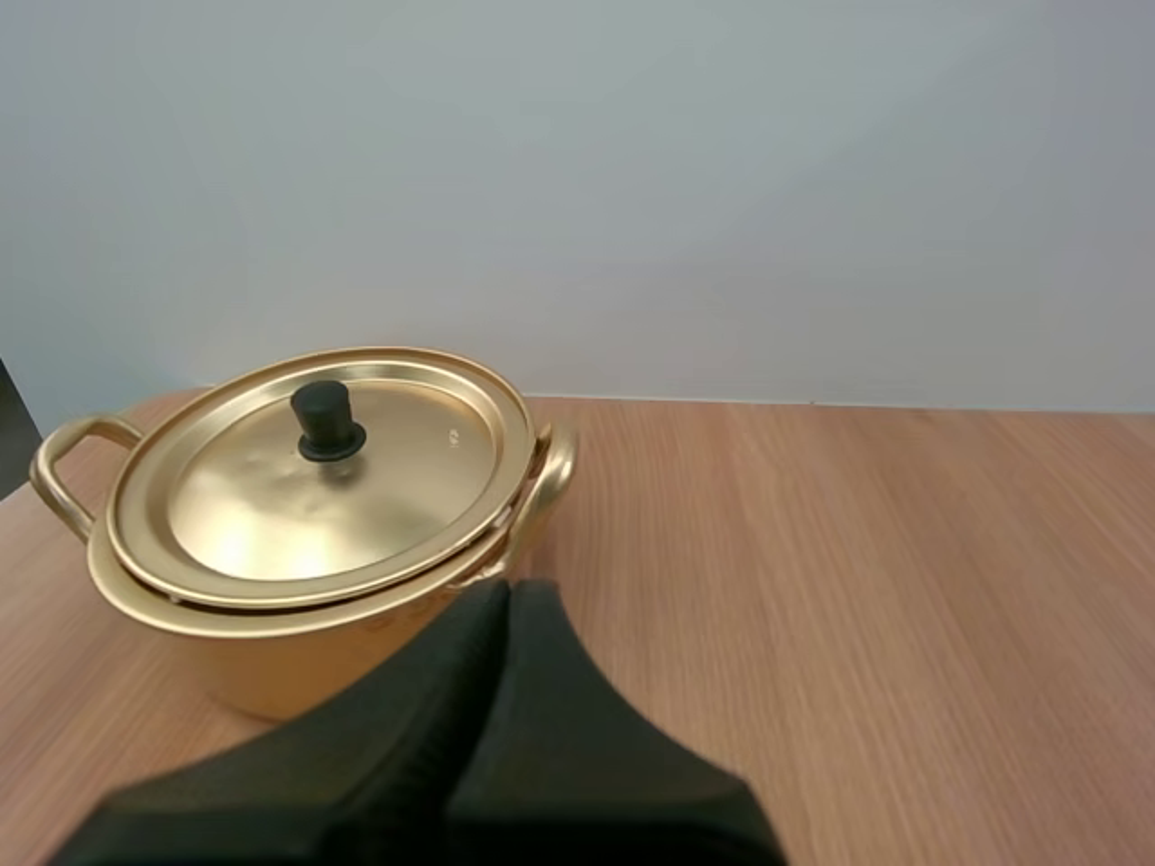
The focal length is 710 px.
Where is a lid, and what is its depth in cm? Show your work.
Pixel: (322, 477)
Edge pixels: (108, 531), (532, 426)
Apparent size = sqrt((532 - 108)^2 + (531 - 426)^2) = 437 px
Actual size: about 15.5 cm
Depth = focal length * actual size / apparent size = 710 * 15.5 / 437 = 25.2 cm
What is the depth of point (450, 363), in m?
0.325
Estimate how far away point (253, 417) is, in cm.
30.8
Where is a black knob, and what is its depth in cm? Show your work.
Pixel: (334, 437)
Edge pixels: (317, 381), (336, 458)
Apparent size = sqrt((336 - 317)^2 + (458 - 381)^2) = 79 px
Actual size: about 3.1 cm
Depth = focal length * actual size / apparent size = 710 * 3.1 / 79 = 27.9 cm
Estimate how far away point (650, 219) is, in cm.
43.1
